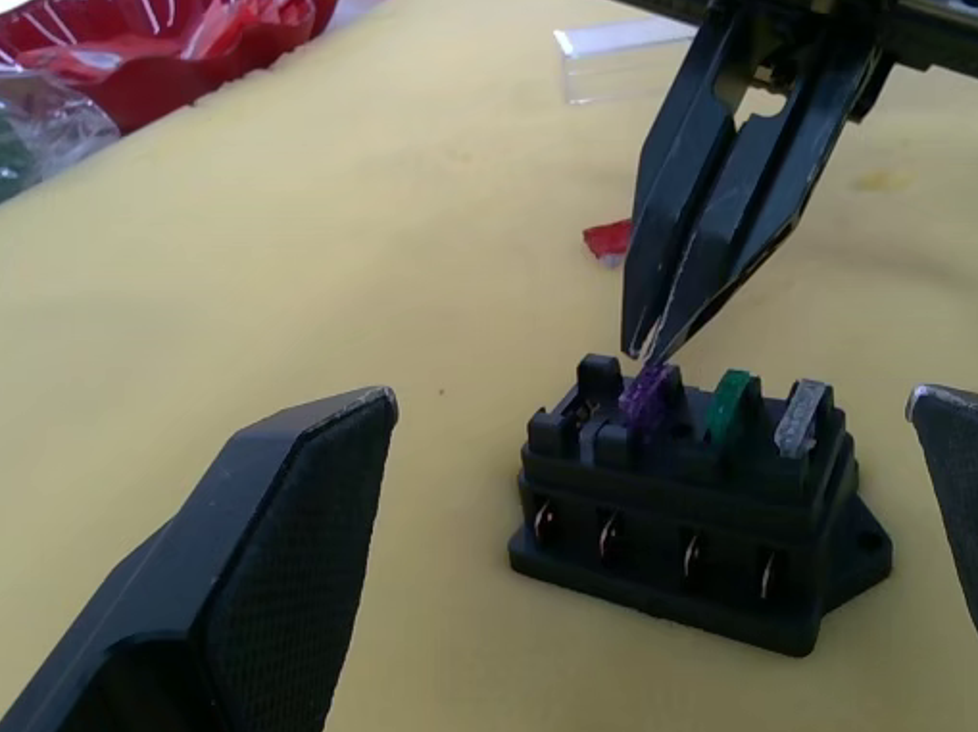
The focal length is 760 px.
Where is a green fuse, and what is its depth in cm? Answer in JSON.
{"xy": [723, 423], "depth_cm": 14.1}
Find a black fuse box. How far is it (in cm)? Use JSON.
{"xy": [719, 519], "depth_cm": 13.9}
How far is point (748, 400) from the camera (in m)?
0.145
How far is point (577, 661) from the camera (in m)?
0.145
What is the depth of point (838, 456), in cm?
14.9
